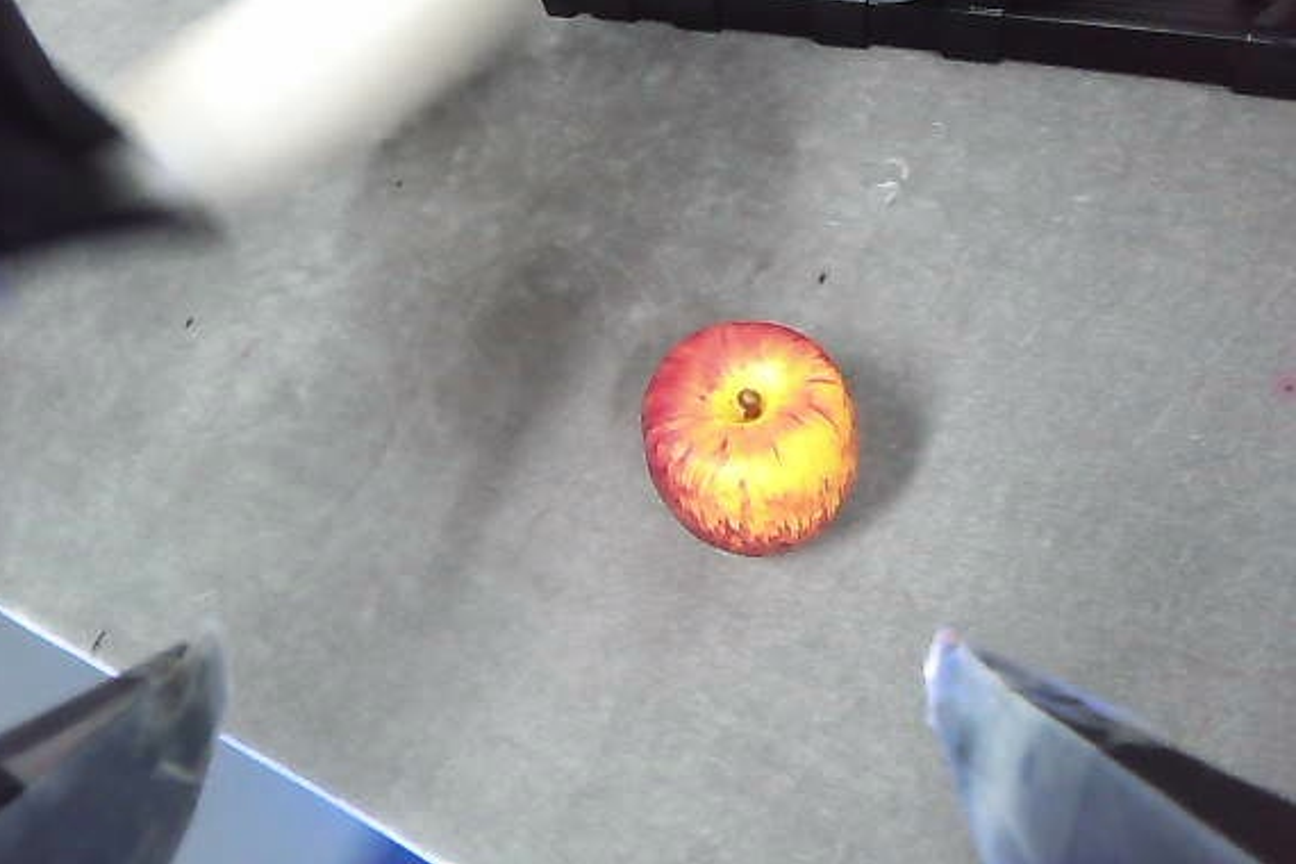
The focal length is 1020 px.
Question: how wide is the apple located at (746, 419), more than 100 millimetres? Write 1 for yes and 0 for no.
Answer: 0

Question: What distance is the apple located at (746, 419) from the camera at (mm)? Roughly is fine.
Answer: 319 millimetres

